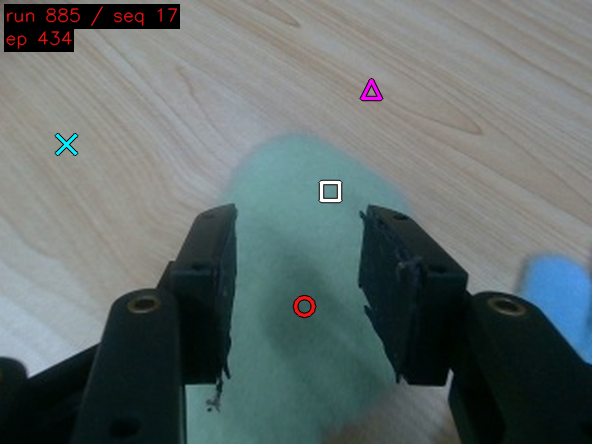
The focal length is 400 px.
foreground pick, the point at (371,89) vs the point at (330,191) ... the point at (330,191)
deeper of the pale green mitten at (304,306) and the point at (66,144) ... the point at (66,144)
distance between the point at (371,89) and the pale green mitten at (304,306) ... 0.115 m
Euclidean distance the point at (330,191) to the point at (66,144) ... 0.117 m
